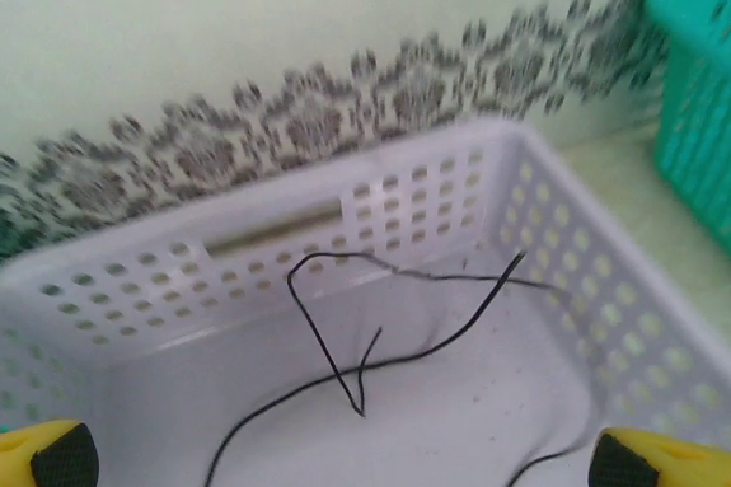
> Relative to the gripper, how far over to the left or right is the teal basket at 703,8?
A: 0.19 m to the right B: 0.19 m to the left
A
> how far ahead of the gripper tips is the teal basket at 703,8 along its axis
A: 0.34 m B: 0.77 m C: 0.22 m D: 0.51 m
C
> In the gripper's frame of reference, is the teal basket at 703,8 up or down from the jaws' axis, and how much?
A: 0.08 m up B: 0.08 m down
A
